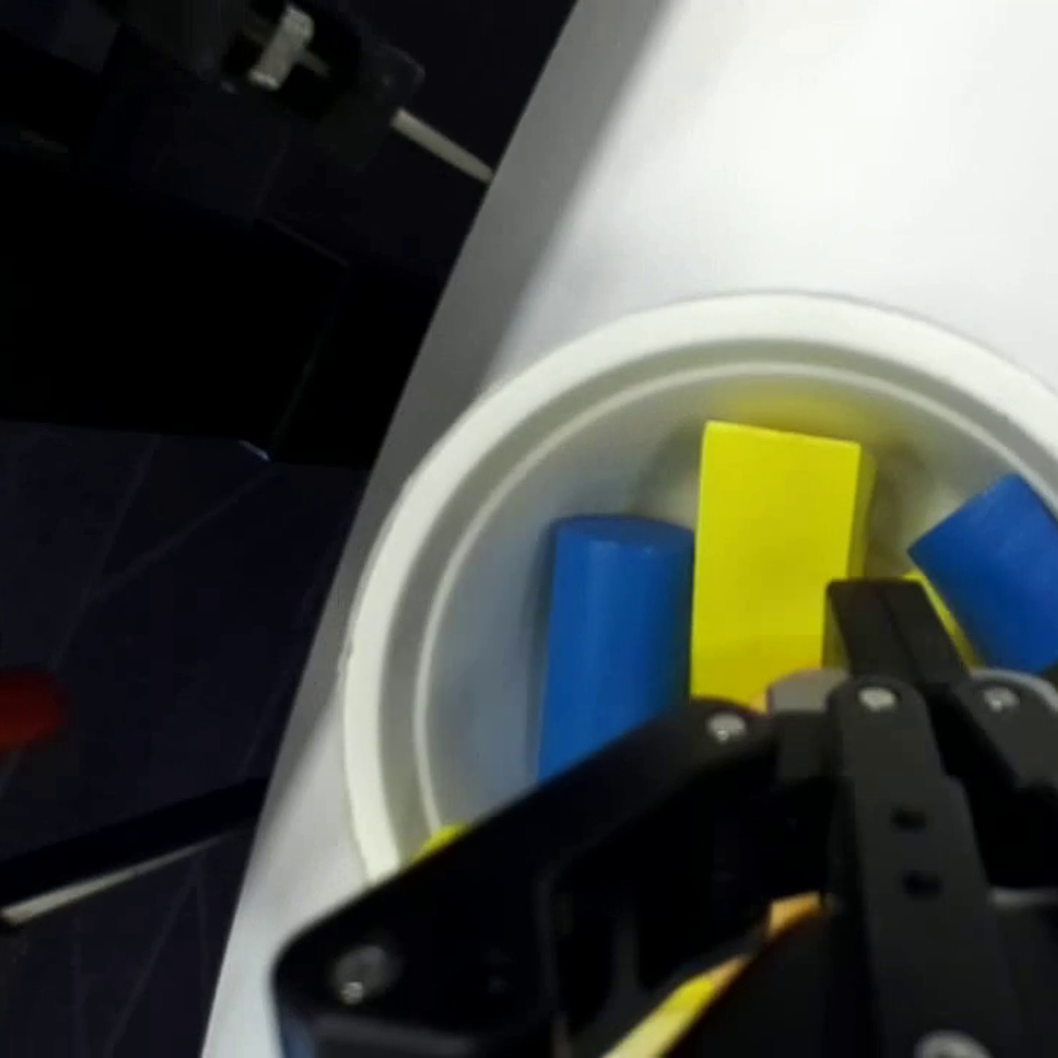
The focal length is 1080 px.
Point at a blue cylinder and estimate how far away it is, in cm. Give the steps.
Pixel: (616, 632)
Edge pixels: (541, 647), (688, 652)
Apparent size = sqrt((688 - 541)**2 + (652 - 647)**2) = 147 px
Actual size ~ 2.9 cm
Distance = focal length * actual size / apparent size = 1080 * 2.9 / 147 = 21.3 cm
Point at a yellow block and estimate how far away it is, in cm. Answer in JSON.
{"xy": [772, 544], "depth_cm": 19.1}
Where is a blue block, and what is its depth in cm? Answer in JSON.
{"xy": [1020, 572], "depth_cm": 18.0}
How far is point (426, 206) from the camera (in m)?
1.065
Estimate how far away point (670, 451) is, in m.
0.213
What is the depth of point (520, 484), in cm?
20.5
